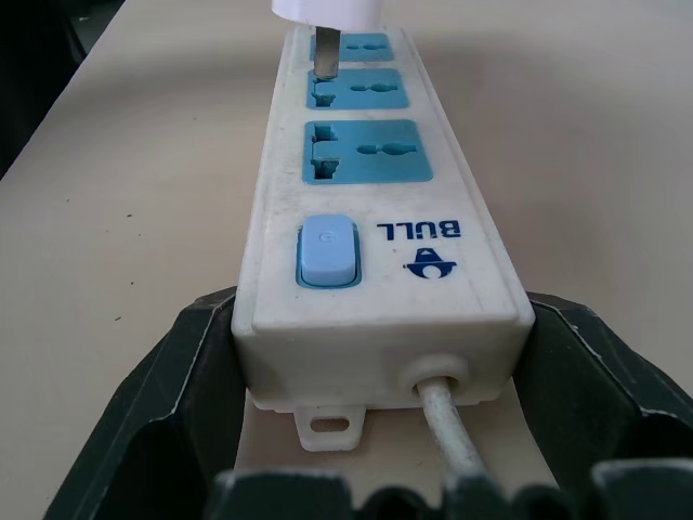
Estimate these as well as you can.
I want to know how far the point at 456,336 is from the camera. Use inches. Answer: About 3.0 inches.
How far back from the lens is the point at 382,172, in inches? Answer: Estimated at 4.2 inches.
Can you tell how far the point at 127,311 is from the camera, in inches? Answer: It's about 5.2 inches away.
